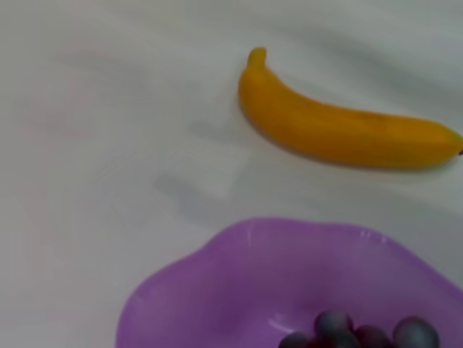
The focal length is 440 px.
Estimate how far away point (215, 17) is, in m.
0.475
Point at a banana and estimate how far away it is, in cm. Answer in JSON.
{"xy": [330, 133], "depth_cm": 35.2}
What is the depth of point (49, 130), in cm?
37.9
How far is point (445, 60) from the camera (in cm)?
45.1
